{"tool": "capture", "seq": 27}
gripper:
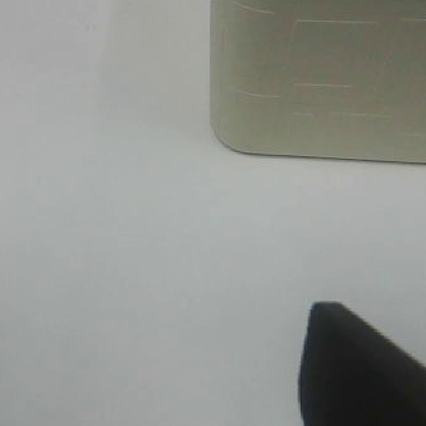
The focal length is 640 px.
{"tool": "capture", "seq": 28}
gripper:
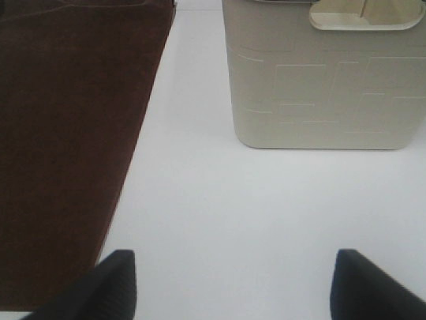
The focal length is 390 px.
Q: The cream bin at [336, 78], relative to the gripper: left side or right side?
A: right
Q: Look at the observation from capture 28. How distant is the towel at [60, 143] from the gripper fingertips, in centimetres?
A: 41.7
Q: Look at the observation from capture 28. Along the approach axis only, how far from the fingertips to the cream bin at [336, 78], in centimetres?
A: 27.9
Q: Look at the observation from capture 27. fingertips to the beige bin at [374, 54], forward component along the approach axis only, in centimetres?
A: 27.2
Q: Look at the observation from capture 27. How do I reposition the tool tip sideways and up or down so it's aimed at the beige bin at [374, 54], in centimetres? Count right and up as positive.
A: +14.2, +0.9
